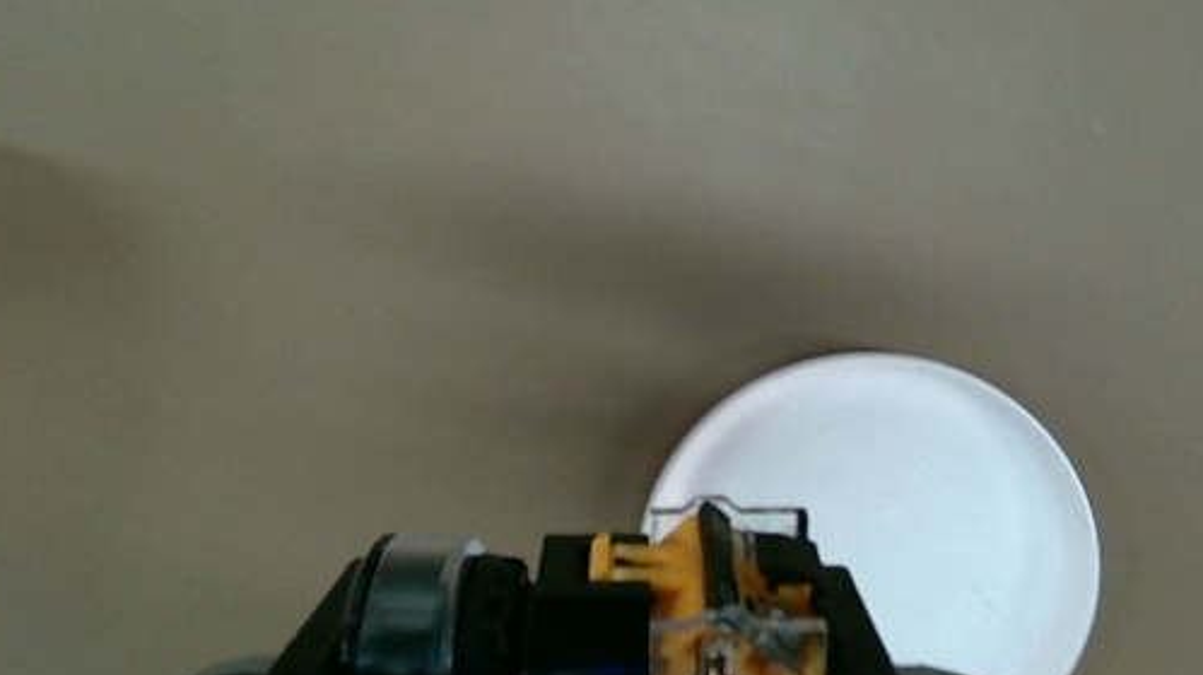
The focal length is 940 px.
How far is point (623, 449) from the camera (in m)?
0.39
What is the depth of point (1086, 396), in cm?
37.7
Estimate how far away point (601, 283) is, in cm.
38.2
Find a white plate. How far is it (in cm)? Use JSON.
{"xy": [934, 490], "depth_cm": 38.4}
